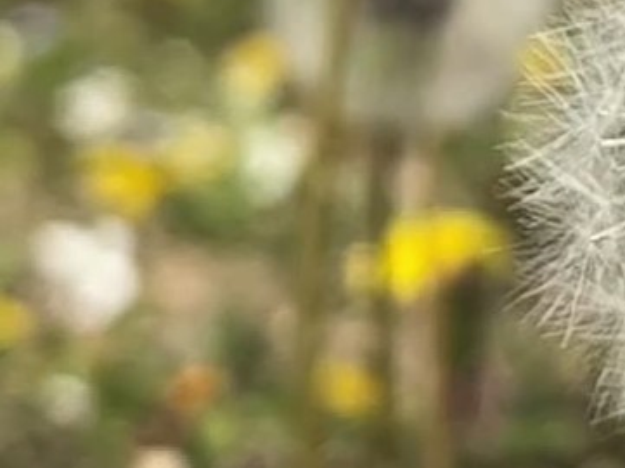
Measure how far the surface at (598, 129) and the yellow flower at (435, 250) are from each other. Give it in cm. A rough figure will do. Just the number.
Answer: 17
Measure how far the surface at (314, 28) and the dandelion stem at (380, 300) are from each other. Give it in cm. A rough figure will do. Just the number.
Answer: 7
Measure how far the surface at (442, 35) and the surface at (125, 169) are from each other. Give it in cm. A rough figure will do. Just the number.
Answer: 7
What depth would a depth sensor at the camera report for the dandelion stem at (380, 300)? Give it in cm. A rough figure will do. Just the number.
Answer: 53
